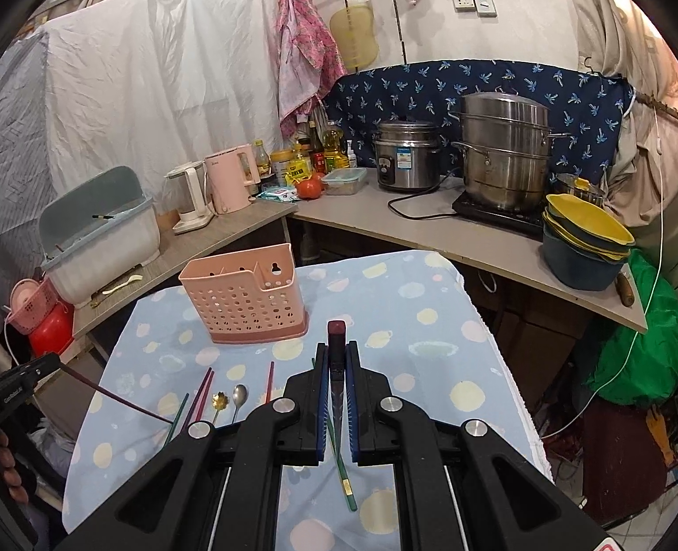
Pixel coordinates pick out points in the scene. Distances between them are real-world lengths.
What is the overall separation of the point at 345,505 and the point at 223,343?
349 millimetres

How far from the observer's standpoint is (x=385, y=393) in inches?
3.16

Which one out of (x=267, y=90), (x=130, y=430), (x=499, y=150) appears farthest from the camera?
(x=267, y=90)

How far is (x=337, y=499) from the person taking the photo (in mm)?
229

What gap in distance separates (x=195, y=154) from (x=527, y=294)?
1.255 m

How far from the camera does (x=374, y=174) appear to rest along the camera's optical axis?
1.247 metres

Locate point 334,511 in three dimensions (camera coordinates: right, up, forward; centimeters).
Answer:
(-0.5, -25.5, 21.6)

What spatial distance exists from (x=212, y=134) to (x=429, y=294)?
1051 mm

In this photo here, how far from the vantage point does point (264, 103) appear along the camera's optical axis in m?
1.053

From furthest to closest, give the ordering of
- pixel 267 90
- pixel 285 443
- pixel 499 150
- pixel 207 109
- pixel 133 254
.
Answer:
1. pixel 267 90
2. pixel 207 109
3. pixel 133 254
4. pixel 499 150
5. pixel 285 443

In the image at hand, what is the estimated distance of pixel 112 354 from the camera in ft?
1.447

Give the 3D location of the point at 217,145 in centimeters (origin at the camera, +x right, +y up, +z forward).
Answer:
(-51.3, 55.9, 99.2)

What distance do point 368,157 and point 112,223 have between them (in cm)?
122.6

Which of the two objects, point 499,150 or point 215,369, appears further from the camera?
point 499,150

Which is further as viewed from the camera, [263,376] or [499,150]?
[499,150]

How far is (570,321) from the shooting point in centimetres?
52.8

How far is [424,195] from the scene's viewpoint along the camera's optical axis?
0.928m

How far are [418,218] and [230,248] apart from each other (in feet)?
1.842

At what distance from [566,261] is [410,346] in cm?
37.8

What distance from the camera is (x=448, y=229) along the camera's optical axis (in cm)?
68.2

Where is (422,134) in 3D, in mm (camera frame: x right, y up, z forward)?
(287, 484, 823)

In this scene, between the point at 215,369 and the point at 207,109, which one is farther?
the point at 207,109

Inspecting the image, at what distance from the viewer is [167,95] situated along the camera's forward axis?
2.310 ft
